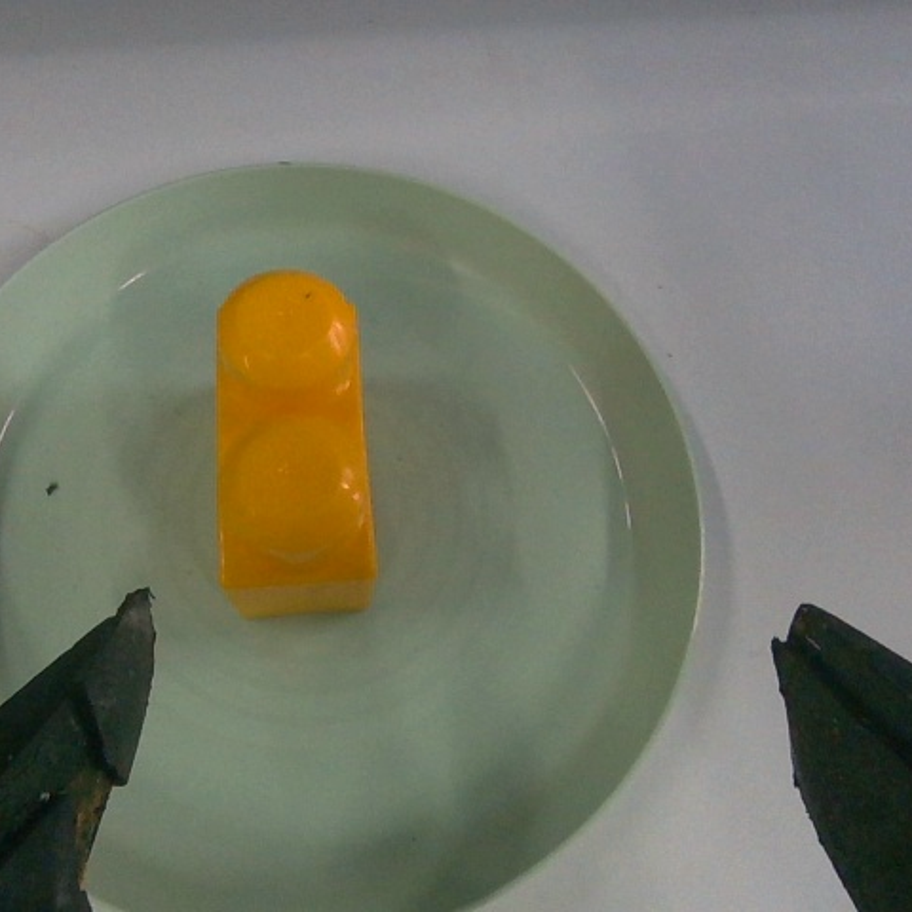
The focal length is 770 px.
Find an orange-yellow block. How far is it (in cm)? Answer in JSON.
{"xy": [293, 489], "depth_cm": 13.8}
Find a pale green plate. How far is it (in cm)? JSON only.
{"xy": [399, 755], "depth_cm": 17.6}
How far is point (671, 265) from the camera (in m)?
0.238
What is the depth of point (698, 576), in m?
0.185
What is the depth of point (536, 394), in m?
0.213
